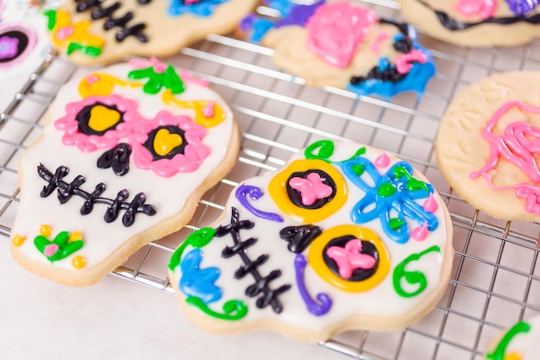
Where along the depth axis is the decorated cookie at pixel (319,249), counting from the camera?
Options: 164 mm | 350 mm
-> 350 mm
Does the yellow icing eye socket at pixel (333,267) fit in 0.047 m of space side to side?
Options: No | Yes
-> Yes
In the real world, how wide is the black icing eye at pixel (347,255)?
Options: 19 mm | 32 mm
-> 19 mm
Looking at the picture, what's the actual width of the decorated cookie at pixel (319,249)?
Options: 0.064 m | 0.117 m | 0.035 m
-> 0.064 m
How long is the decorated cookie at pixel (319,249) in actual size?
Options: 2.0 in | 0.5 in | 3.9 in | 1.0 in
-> 3.9 in
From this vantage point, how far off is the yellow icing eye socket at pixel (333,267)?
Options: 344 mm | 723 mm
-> 344 mm
